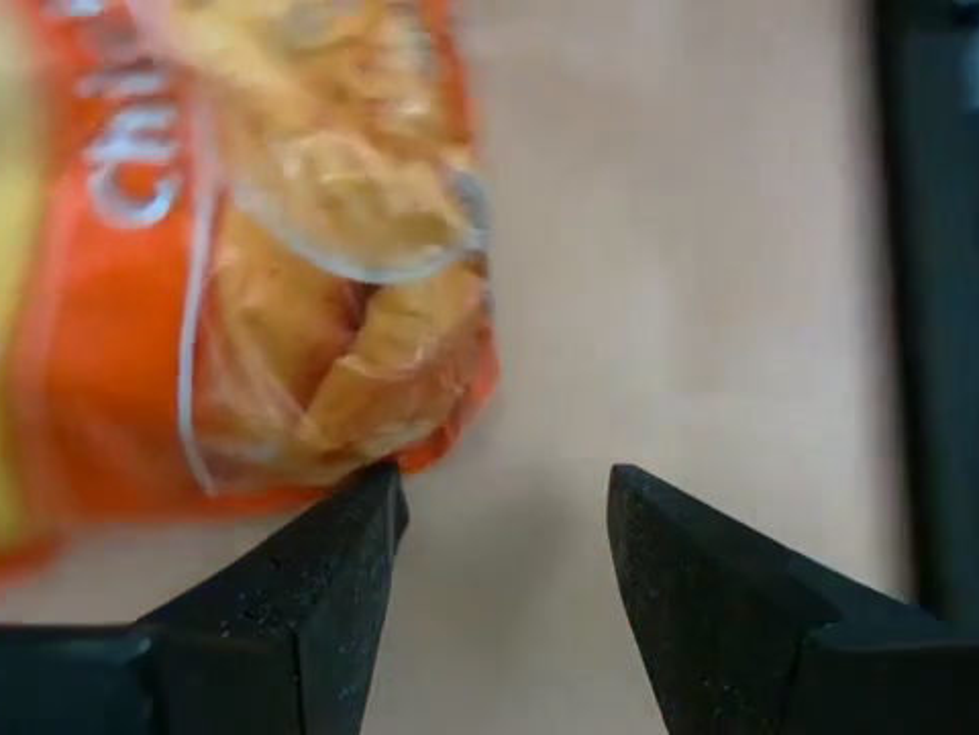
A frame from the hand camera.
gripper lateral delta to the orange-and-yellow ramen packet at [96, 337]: left: 57 millimeters
